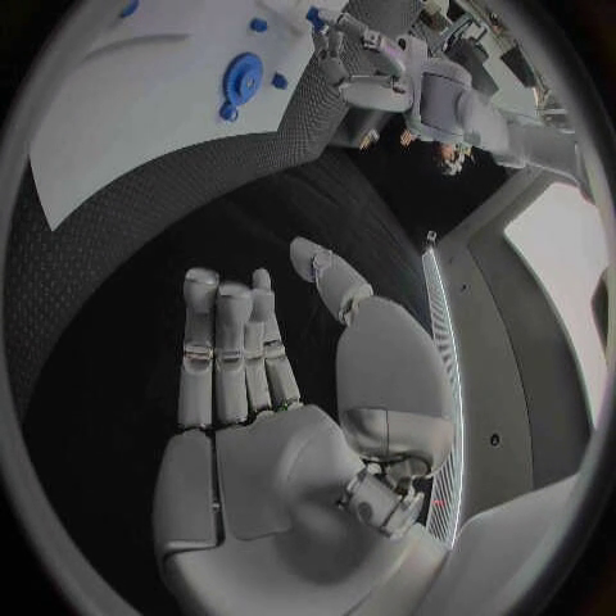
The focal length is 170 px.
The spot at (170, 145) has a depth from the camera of 133 millimetres.
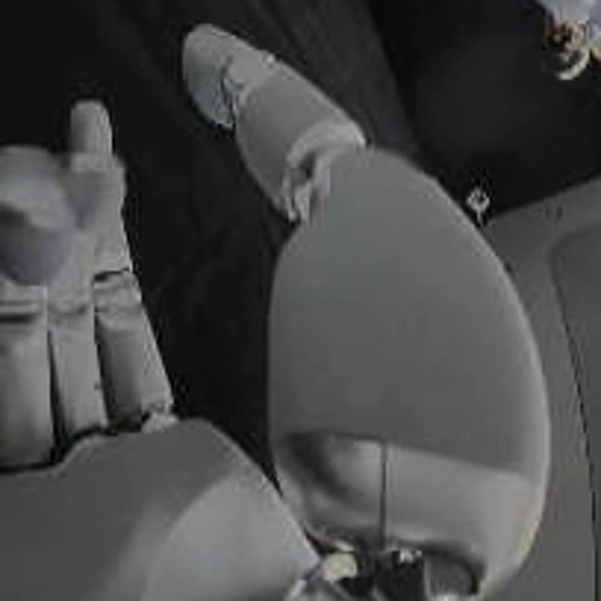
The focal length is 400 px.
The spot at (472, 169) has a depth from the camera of 3087 millimetres.
